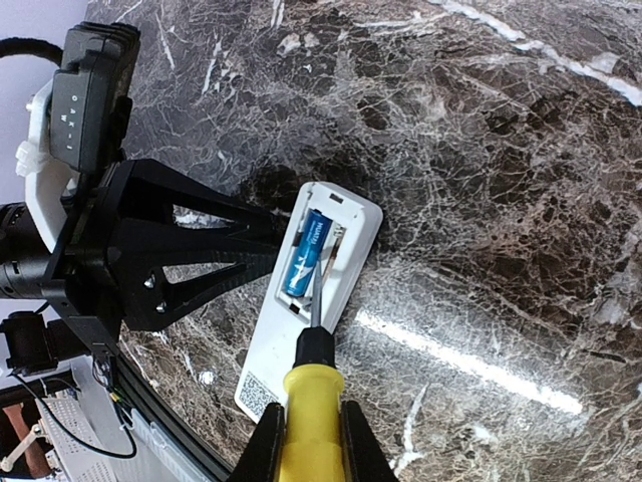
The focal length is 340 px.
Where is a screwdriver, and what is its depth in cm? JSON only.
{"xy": [313, 452], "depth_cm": 6.7}
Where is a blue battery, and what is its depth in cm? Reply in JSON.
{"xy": [317, 225], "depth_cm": 15.2}
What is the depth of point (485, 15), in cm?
11.0
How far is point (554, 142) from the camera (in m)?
0.104
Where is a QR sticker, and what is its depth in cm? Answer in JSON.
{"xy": [255, 396], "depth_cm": 18.7}
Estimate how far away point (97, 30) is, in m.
0.082
